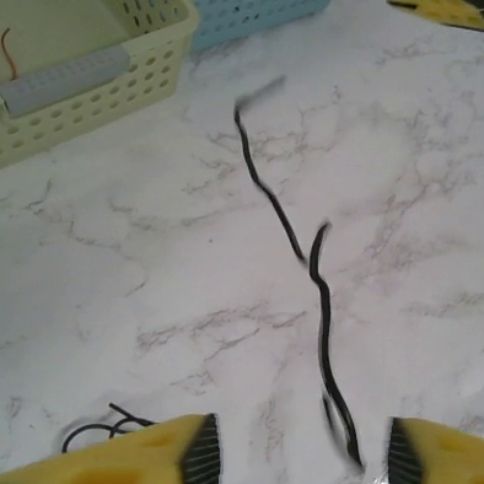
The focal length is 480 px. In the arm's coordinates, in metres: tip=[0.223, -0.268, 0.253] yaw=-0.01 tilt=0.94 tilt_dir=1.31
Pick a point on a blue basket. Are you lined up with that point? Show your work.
Blue basket: at (243, 23)
Going straight down, the gripper lands at: (184, 472)
Gap right in the picture ~ 0.007 m
Gap up in the picture ~ 0.370 m
Picture right, in the arm's axes = (cos(yaw), sin(yaw)) = (cos(-0.01), sin(-0.01)) = (1.000, -0.010)
Picture up, in the arm's axes = (-sin(yaw), cos(yaw)) = (0.010, 1.000)
Move = gap right * picture right + gap up * picture up = 0.007 * (1.000, -0.010) + 0.370 * (0.010, 1.000) = (0.011, 0.370) m
New position = tip + move = (0.223, -0.268) + (0.011, 0.370) = (0.234, 0.102) m
Length of the move = sqrt(0.011**2 + 0.370**2) = 0.370 m
Lined up (within 0.02 m)? 0.370 >= 0.02, so no
